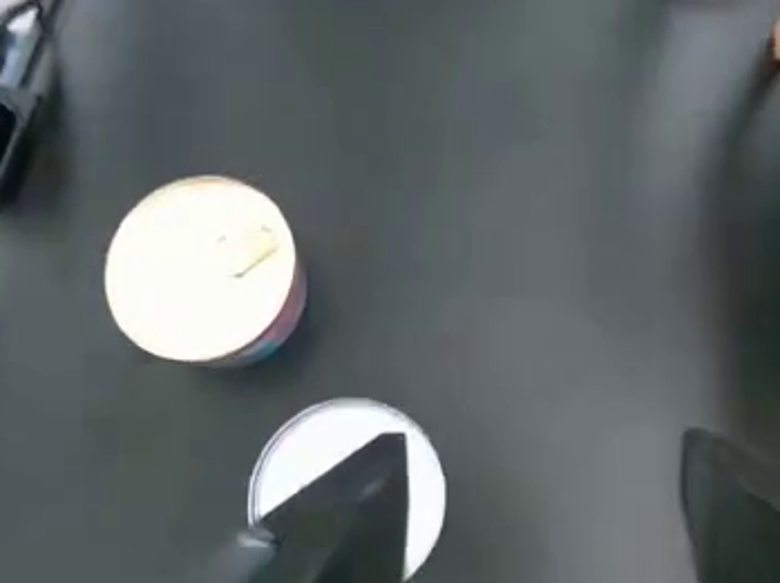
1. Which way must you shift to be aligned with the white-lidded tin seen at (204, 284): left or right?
Left, as far as I can tell.
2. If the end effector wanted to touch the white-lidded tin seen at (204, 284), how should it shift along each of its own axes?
The gripper should go 13.1 cm left, 3.5 cm down and 21.8 cm forward.
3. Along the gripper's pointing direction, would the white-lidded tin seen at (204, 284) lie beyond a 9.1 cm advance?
yes
